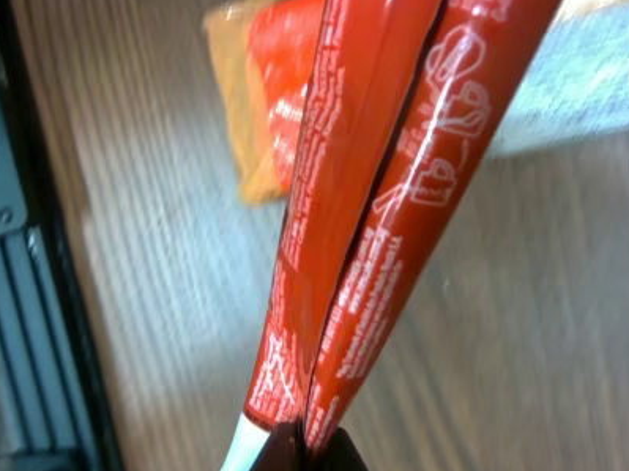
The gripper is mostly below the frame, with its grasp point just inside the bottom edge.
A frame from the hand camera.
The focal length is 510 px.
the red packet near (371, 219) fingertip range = 4.9 cm
